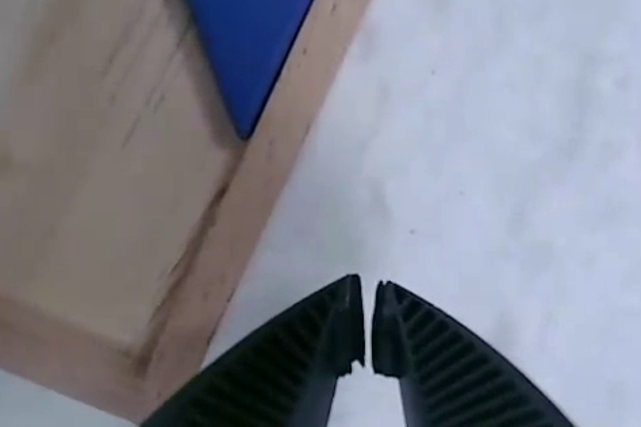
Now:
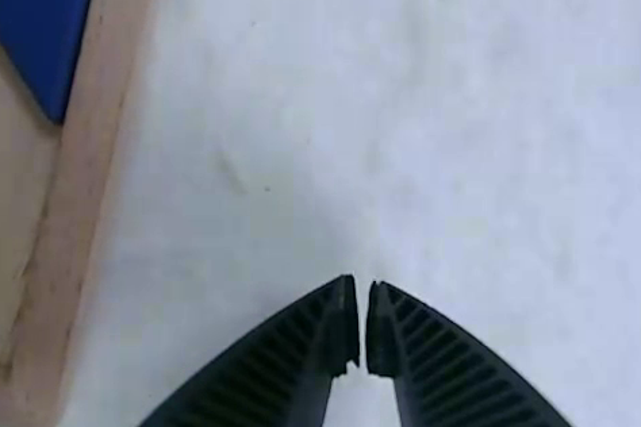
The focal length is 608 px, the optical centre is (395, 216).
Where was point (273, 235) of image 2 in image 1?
[412, 275]
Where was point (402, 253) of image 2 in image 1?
[529, 312]
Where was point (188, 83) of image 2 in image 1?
[362, 118]
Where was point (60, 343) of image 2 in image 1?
[199, 348]
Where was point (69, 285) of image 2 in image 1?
[222, 294]
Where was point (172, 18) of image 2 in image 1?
[360, 55]
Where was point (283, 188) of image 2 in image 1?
[430, 232]
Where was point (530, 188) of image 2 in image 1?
out of view
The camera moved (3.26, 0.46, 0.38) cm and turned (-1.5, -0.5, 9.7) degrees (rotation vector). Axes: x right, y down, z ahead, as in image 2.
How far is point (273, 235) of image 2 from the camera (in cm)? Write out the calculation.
Match in image 1: (412, 275)
Lens distortion: small
With the camera's turn undone = (412, 275) rotated by (1.5, 0.5, -9.7) degrees = (426, 255)
Disparity in x = 426 - 273 = 153 px
Pixels from centre = 426 - 395 = 31 px
Depth = (focal length × move right - pixels from centre × move ahead) / disparity = (608 × 3.26 - 31 × 0.38) / 153 = (1982.08 - 11.78) / 153 = 1970.3 / 153 = 12.9 cm
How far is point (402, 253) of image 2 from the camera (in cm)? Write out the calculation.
Match in image 1: (529, 312)
Lens distortion: small
With the camera's turn undone = (529, 312) rotated by (1.5, 0.5, -9.7) degrees = (547, 272)
Disparity in x = 547 - 402 = 145 px
Pixels from centre = 547 - 395 = 152 px
Depth = (focal length × move right - pixels from centre × move ahead) / disparity = (608 × 3.26 - 152 × 0.38) / 145 = (1982.08 - 57.76) / 145 = 1924.32 / 145 = 13.3 cm
